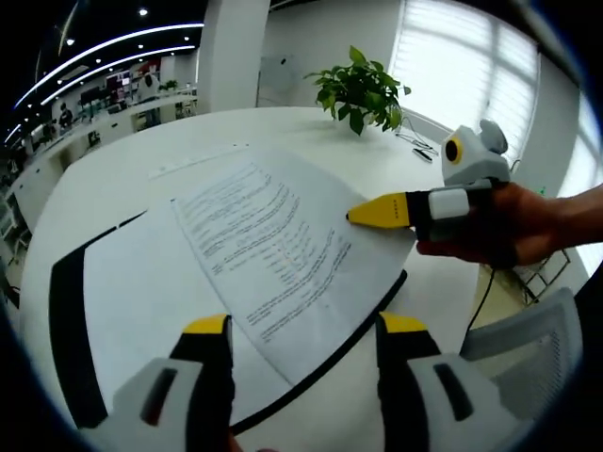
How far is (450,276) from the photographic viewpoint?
0.785 feet

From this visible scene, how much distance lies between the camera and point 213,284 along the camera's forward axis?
7.07 inches

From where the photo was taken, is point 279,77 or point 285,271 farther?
point 279,77

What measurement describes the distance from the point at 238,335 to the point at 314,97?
295.8cm

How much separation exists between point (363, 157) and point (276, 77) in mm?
3061

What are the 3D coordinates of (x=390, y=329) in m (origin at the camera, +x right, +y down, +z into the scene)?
(0.044, 0.052, 0.083)

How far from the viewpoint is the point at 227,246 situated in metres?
0.218

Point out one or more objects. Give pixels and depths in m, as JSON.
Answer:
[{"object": "lifted page", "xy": [273, 245], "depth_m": 0.229}]

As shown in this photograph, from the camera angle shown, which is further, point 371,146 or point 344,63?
point 344,63

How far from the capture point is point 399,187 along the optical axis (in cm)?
43.0

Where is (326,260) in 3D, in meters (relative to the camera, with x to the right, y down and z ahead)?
(0.025, 0.038, 0.215)

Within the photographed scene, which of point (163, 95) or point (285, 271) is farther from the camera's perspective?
point (163, 95)

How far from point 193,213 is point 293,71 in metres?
3.121

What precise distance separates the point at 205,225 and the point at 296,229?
11.9 cm

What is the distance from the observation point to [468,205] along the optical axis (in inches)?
4.44

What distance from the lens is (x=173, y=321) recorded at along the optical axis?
14.1cm

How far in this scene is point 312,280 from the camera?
0.657ft

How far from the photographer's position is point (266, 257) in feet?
0.705
